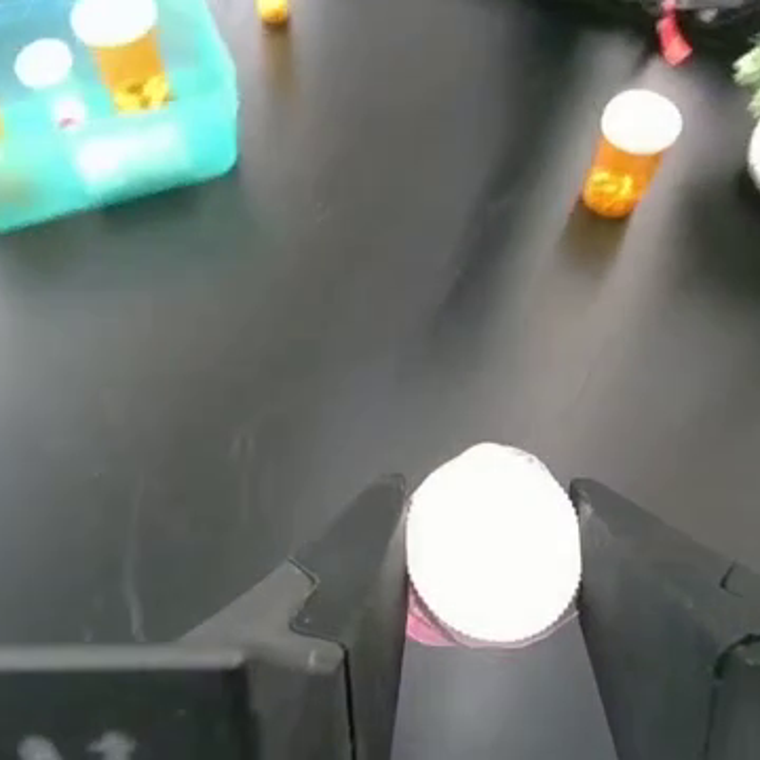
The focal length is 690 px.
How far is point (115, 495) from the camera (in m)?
0.34
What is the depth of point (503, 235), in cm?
43.7
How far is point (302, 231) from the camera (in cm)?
42.6
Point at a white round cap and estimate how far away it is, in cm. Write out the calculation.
Location: (640, 117)
Edges: (602, 121), (680, 121)
Size in pixels = 680 - 602 = 78 px
Physical size ≈ 4.6 cm
Distance from the camera = focal length × physical size / size in pixels = 690 × 4.6 / 78 = 40.7 cm
